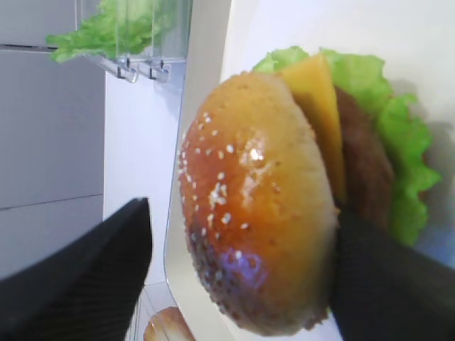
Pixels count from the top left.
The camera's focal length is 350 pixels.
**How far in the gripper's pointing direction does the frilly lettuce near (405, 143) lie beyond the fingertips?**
1.2 centimeters

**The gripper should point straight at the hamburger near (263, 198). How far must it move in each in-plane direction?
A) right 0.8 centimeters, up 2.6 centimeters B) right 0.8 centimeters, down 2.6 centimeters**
A

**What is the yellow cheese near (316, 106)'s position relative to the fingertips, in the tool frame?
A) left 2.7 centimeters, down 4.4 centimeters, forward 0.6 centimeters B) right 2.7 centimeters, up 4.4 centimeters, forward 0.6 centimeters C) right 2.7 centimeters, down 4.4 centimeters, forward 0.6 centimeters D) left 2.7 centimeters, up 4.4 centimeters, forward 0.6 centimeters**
B

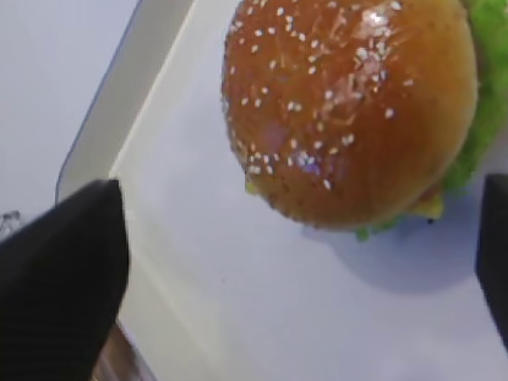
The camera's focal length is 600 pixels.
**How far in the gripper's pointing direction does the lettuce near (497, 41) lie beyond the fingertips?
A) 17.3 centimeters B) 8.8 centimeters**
B

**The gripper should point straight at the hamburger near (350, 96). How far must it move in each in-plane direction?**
Right 1.4 centimeters, up 1.4 centimeters

